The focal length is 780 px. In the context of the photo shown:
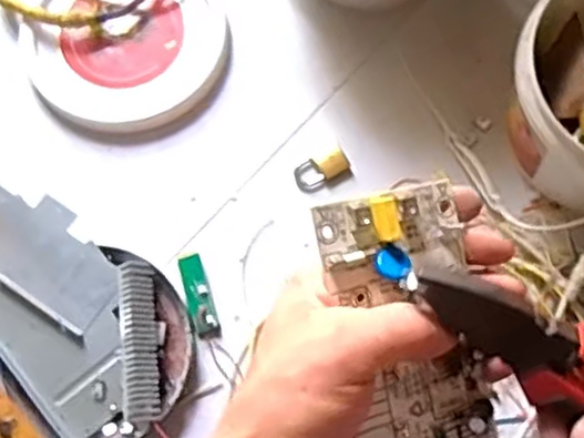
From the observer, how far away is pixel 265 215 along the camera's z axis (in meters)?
0.821

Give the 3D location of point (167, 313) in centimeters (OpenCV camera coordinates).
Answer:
(-12.6, 9.5, 79.3)

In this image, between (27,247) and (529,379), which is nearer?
(529,379)

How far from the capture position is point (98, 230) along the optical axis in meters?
0.795

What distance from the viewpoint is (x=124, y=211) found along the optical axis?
31.81 inches

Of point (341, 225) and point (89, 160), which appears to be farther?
point (89, 160)

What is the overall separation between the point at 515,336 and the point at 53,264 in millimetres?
570

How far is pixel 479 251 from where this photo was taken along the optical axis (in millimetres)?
348

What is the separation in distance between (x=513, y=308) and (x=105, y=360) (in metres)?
0.547

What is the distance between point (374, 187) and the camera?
2.702 ft

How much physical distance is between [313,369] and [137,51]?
624mm

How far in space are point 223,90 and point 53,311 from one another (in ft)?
0.986

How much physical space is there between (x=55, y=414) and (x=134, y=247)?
17.6 centimetres

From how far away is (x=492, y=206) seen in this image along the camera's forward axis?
793 mm

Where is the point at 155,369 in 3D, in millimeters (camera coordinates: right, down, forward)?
(-131, 145, 753)

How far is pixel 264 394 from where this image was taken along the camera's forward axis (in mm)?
304

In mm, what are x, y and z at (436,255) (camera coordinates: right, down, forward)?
(65, 16, 346)

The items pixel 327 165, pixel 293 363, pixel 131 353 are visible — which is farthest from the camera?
pixel 327 165

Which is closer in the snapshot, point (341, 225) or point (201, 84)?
point (341, 225)

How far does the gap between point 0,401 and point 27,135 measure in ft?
0.908

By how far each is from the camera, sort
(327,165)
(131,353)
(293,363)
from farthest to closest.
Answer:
(327,165)
(131,353)
(293,363)

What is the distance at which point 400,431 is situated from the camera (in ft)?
1.101

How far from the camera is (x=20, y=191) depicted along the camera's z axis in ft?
2.608
